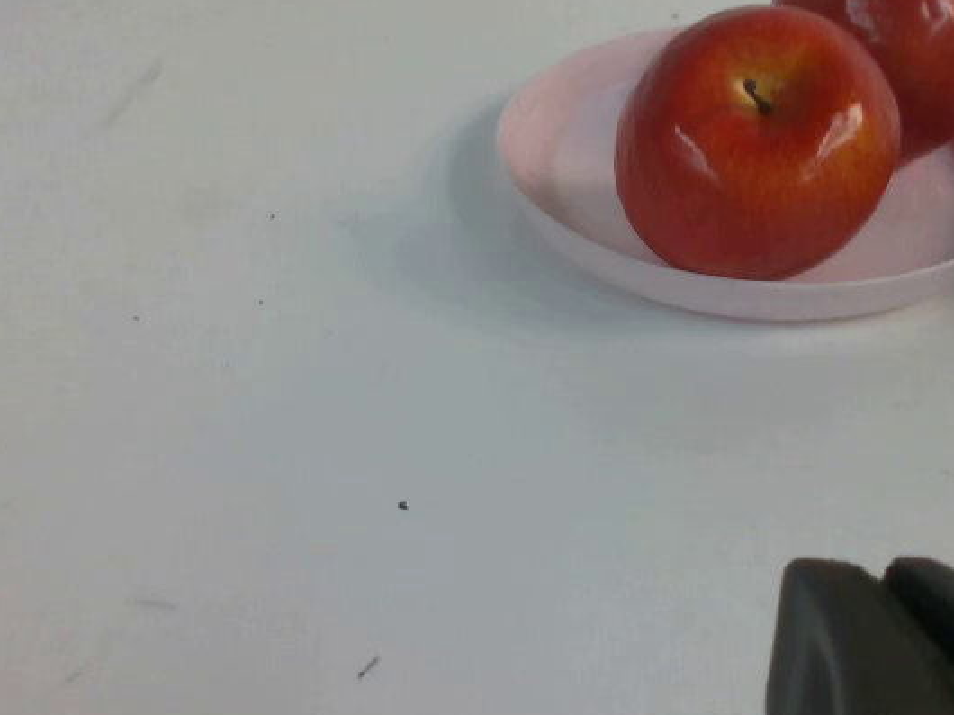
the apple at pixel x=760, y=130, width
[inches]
3.1 in.

